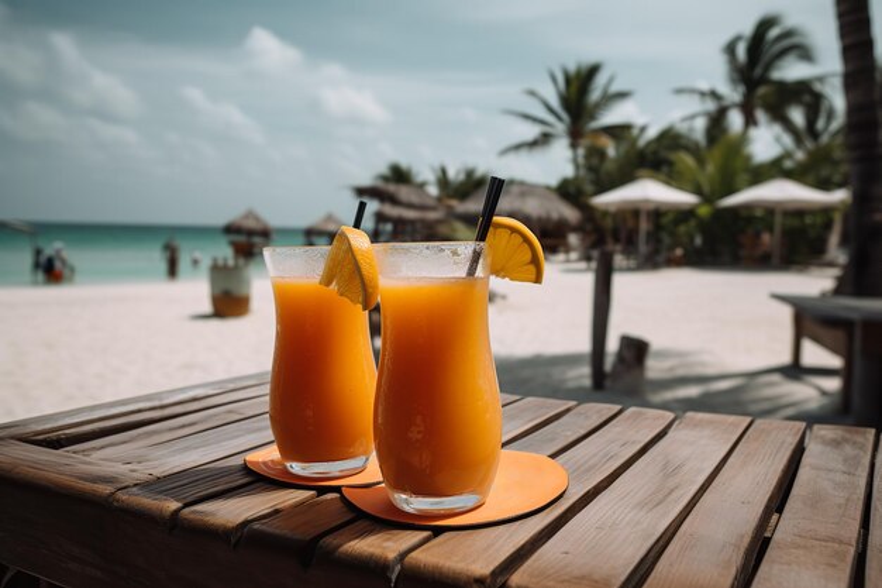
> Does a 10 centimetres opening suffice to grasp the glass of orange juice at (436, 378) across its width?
yep
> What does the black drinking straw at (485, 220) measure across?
0.8 centimetres
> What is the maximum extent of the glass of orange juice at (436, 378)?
16.5 centimetres
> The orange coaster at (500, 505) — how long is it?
13.7 centimetres
